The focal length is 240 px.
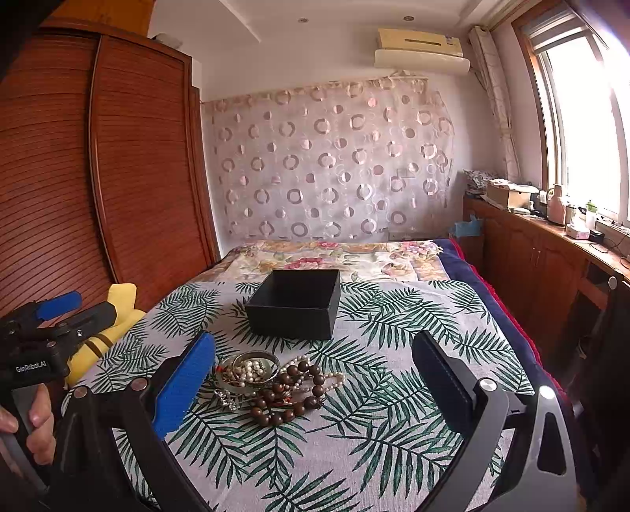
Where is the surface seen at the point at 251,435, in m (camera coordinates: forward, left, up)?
(0.206, 0.067, -0.180)

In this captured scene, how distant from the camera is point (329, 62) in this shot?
163.7 centimetres

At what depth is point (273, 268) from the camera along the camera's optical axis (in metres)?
1.329

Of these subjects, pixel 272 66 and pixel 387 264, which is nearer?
pixel 387 264

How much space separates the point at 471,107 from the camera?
5.077ft

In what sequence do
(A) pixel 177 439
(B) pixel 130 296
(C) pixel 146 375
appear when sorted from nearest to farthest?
(A) pixel 177 439 < (C) pixel 146 375 < (B) pixel 130 296

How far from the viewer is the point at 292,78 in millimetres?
1751

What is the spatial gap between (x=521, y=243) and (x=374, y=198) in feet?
4.353

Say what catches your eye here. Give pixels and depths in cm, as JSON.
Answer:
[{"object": "leaf-print cloth", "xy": [393, 433], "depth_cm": 19.3}]

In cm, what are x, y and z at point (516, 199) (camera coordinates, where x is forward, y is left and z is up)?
(119.4, -139.7, 45.6)

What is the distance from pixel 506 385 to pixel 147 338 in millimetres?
575

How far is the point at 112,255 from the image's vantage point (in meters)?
0.732

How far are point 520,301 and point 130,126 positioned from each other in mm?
2338

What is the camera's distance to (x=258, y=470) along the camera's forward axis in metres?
0.165

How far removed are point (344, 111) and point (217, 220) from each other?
1.655 m

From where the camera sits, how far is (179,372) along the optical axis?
76 mm

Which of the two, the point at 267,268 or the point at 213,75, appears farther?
the point at 213,75

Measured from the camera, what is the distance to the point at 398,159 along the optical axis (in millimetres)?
1902
